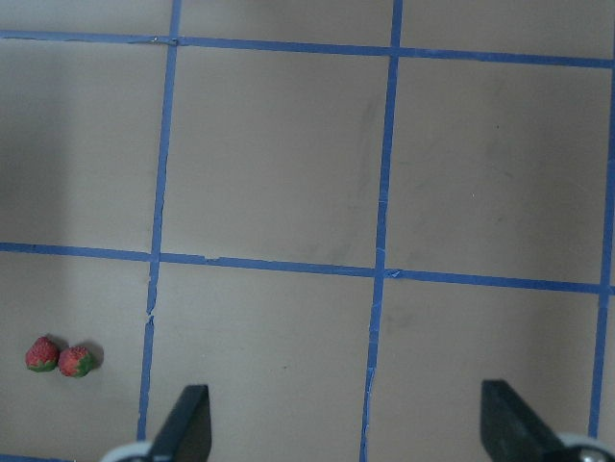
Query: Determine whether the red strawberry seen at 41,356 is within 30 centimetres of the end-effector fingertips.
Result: no
